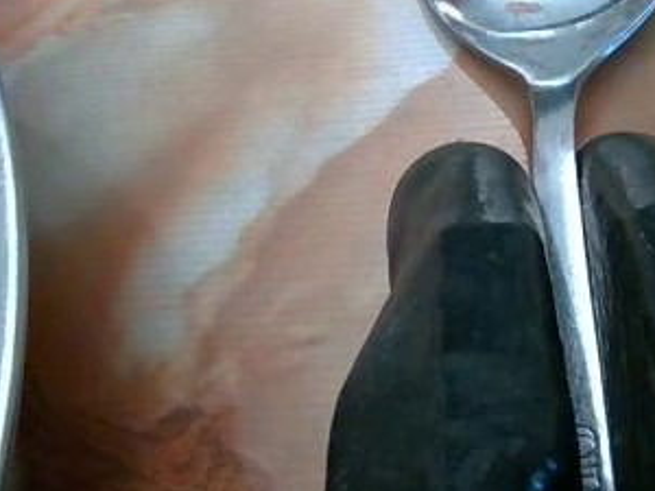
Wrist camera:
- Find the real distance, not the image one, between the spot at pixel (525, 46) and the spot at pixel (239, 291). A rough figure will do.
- roughly 2in
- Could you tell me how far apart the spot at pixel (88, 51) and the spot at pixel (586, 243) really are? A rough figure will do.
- Around 3in.
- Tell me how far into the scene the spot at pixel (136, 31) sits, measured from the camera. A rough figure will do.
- Estimated at 5in.
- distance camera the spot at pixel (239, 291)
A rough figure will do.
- The spot at pixel (239, 291) sits about 4in away.
